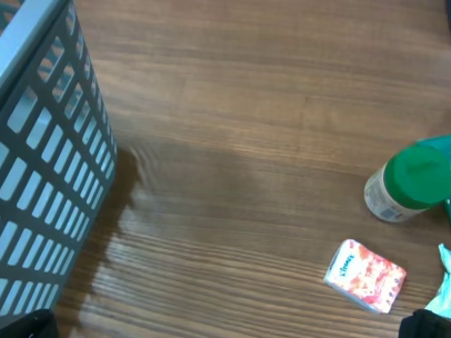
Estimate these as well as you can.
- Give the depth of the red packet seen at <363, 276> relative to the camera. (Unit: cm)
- It's roughly 39.5 centimeters from the lens.
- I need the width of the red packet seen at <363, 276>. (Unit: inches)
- Best guess: 3.0 inches.
